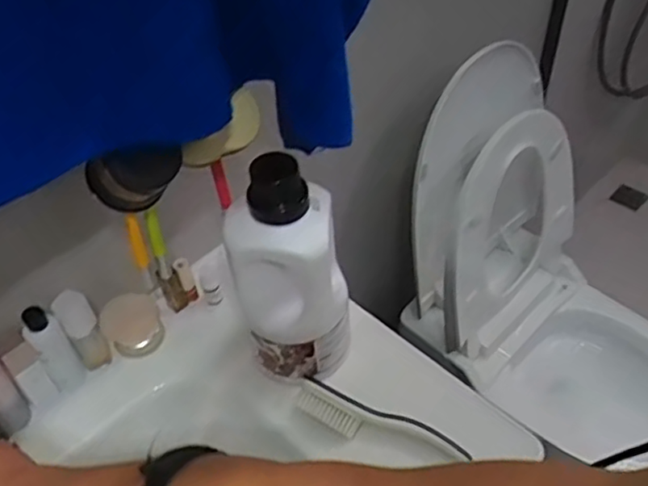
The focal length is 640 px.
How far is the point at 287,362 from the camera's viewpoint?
721 mm

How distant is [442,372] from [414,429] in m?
0.09

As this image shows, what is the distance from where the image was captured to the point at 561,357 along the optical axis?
1379 millimetres

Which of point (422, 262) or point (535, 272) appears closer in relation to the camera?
point (422, 262)

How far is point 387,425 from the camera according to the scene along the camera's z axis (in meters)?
0.69

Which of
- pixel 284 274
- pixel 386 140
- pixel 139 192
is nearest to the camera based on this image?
pixel 139 192

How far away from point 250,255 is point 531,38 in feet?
2.38

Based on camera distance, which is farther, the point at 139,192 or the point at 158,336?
the point at 158,336

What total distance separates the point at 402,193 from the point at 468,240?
0.503ft

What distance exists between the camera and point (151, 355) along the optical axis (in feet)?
2.63

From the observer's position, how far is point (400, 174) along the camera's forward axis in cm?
118.7

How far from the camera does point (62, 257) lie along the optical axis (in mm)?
740

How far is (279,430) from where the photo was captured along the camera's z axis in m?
0.72

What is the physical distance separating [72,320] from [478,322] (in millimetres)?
818

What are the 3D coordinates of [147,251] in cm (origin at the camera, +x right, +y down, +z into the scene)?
(-18.7, 0.9, 67.0)

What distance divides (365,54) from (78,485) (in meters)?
0.84

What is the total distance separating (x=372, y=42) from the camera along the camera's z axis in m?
1.02

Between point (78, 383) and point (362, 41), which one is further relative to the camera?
point (362, 41)

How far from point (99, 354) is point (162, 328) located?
8.3cm

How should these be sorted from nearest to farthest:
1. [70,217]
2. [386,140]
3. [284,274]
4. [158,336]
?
1. [284,274]
2. [70,217]
3. [158,336]
4. [386,140]

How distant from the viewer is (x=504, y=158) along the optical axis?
111.7 centimetres

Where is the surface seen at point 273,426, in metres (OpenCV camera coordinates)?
(-0.057, 0.210, 0.729)

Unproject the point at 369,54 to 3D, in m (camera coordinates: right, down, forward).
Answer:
(0.075, -0.313, 1.061)
